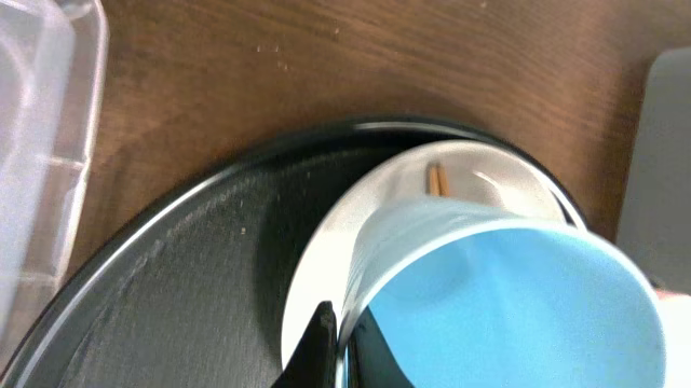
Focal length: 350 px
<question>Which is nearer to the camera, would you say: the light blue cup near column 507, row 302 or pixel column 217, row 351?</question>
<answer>light blue cup near column 507, row 302</answer>
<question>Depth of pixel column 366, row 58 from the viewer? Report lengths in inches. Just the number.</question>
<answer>7</answer>
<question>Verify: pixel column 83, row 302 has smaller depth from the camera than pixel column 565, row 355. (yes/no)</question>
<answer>no</answer>
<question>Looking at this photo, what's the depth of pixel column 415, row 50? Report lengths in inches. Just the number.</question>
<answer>8</answer>
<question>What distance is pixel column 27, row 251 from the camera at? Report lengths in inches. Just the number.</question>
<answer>5</answer>
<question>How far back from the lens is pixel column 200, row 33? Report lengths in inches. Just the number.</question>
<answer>6</answer>
